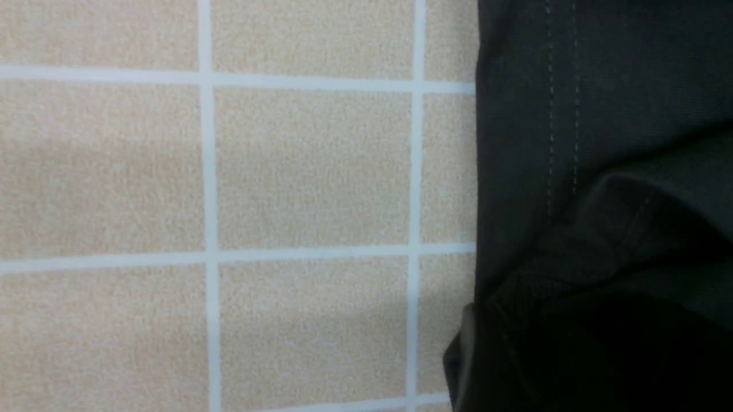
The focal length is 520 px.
Prompt: Say whether the point seen at (x=601, y=115) is located less than 260 millimeters from the camera that shot this. Format: JSON
Response: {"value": true}

Prompt: Along the viewing direction, how far away is the surface at (x=568, y=18), in mm? Format: JSON
Response: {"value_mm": 119}

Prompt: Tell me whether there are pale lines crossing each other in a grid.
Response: Yes, there are.

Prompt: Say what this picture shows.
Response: A dark piece of stitched fabric lies crumpled at the right side of a beige surface patterned with a white grid.

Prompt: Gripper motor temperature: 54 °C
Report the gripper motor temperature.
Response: The gripper motor temperature is 54 °C.

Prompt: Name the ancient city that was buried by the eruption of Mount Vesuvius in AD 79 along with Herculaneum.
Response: Pompeii was buried by that eruption along with Herculaneum.

Prompt: Depth to the surface at (x=158, y=141), please. Use mm. Format: JSON
Response: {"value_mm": 107}

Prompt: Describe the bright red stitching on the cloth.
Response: The stitching on the cloth is not bright red; it is a dull, greyish colour.

Prompt: Check whether the distance from the camera to the surface at (x=378, y=317) is below 300 millimeters. Format: JSON
Response: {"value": true}

